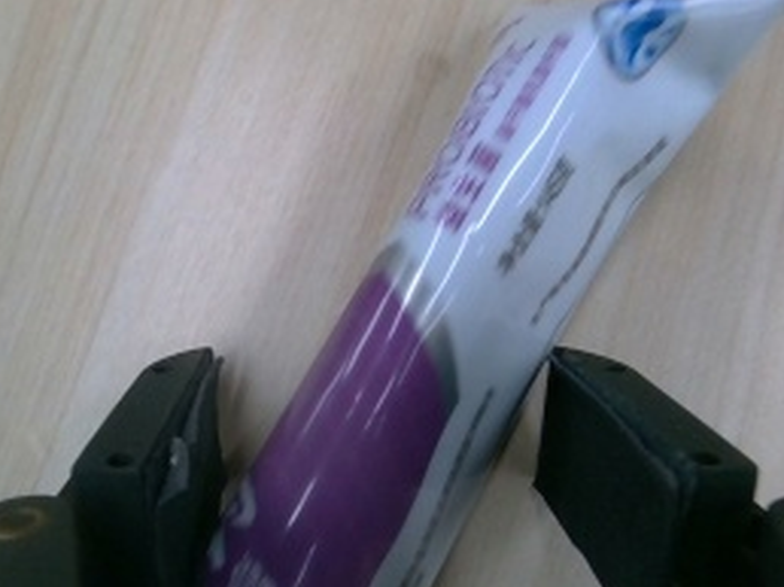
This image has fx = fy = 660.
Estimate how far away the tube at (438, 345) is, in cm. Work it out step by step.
Actual span: about 2.5 cm
Endpoints: (354, 295), (521, 396)
Apparent span = sqrt((521 - 354)^2 + (396 - 295)^2) = 195 px
Distance from the camera = focal length * actual span / apparent span = 660 * 2.5 / 195 = 8.5 cm
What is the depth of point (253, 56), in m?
0.116
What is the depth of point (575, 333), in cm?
11.1
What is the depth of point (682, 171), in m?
0.114
